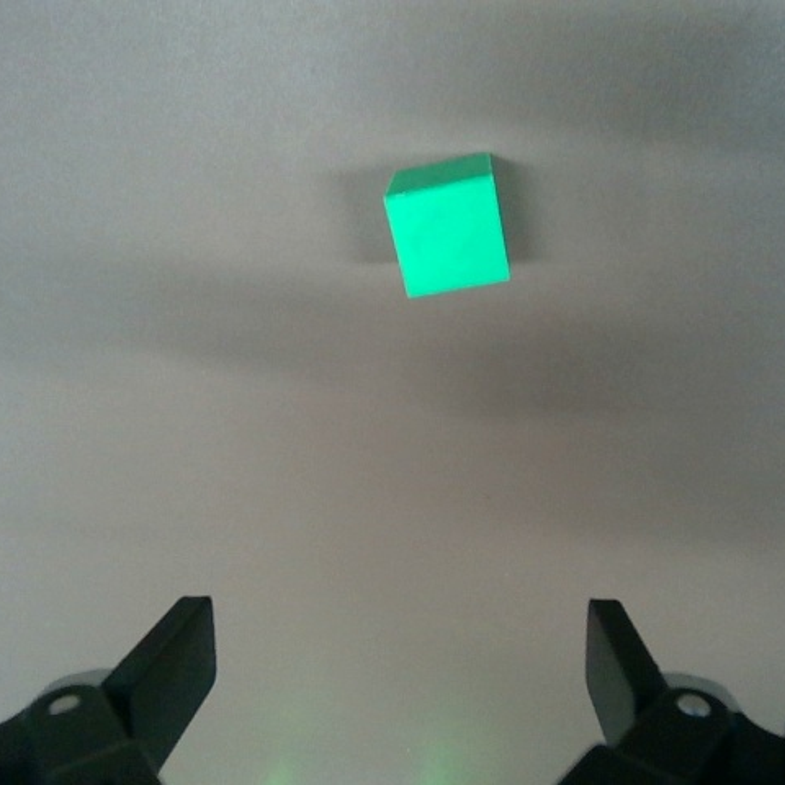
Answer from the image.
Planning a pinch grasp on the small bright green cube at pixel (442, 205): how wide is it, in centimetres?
3.4
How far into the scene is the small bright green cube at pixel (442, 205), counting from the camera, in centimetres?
19.7
